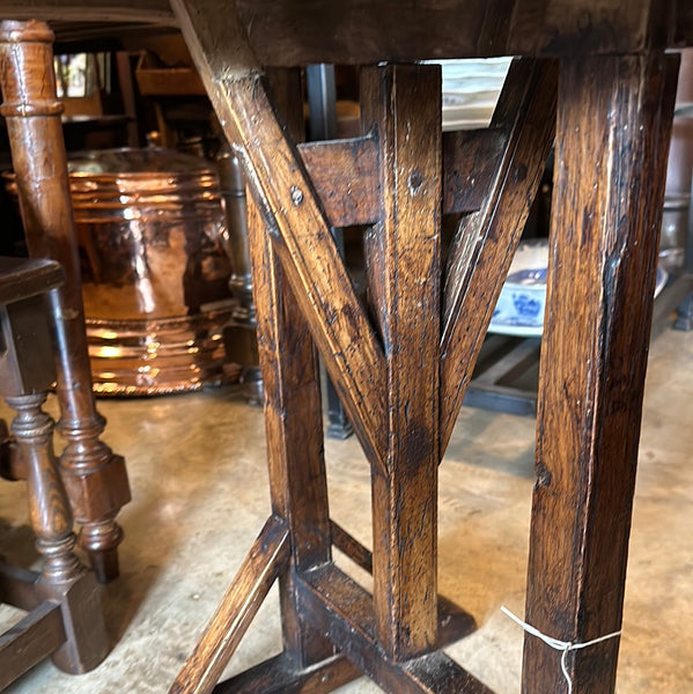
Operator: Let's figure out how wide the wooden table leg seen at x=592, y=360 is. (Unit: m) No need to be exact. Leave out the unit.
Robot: 0.08
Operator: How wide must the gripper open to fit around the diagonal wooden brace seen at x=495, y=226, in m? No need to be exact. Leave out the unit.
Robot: 0.06
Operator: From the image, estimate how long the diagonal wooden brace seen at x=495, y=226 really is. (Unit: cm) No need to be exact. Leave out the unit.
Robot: 38
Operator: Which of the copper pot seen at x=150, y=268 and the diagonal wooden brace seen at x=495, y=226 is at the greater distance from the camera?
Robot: copper pot
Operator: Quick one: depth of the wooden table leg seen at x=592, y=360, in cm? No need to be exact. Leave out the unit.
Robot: 101
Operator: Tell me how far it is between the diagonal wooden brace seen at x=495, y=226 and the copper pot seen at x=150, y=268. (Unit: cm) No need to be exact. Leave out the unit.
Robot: 137
